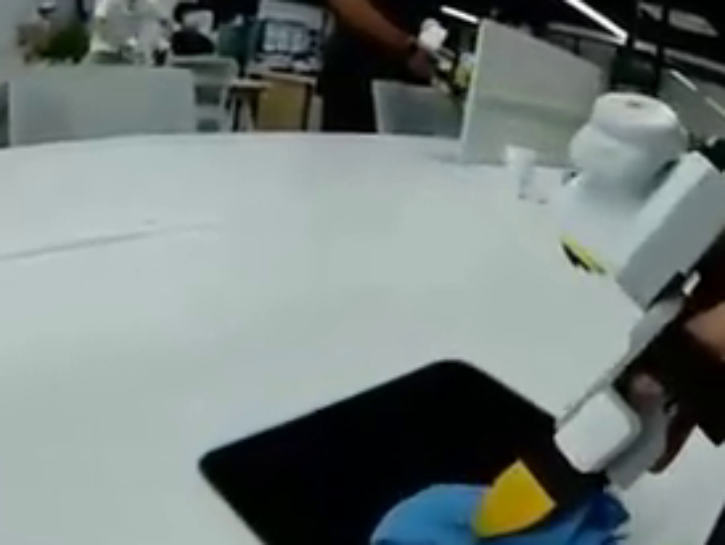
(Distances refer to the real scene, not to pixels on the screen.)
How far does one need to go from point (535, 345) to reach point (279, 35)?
514.3cm

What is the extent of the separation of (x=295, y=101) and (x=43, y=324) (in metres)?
4.259

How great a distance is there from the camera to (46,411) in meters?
0.304

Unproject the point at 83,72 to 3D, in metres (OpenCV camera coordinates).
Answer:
(-0.617, -0.484, 1.121)

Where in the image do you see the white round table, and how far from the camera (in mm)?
[11, 395], 310 mm

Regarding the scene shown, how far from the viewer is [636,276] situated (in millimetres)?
190

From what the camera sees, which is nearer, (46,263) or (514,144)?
(46,263)

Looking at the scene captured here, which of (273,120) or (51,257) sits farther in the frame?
(273,120)

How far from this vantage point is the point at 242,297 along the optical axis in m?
0.502

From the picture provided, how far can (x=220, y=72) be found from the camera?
11.651 ft

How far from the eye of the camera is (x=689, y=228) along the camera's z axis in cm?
18.3

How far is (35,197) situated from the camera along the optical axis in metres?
0.720

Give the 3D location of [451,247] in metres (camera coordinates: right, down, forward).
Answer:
(0.121, -0.036, 0.760)

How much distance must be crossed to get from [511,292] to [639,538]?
0.378m

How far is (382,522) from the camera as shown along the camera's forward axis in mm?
247

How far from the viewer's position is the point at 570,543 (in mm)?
205

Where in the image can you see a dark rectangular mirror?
(353, 451)

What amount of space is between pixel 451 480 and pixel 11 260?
0.485m

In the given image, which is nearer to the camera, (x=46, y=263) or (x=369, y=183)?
(x=46, y=263)
